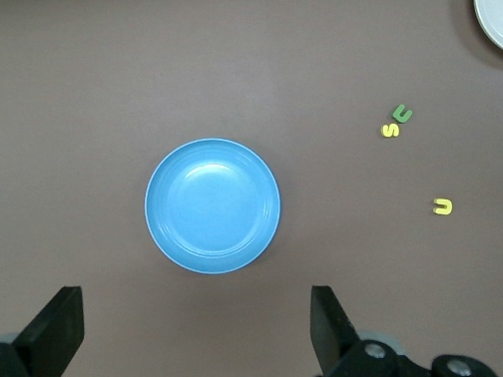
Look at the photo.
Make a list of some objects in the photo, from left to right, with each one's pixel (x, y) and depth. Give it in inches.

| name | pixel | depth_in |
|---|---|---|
| blue plate | [213, 205] | 22.9 |
| yellow letter | [391, 130] | 23.0 |
| yellow letter | [445, 205] | 22.9 |

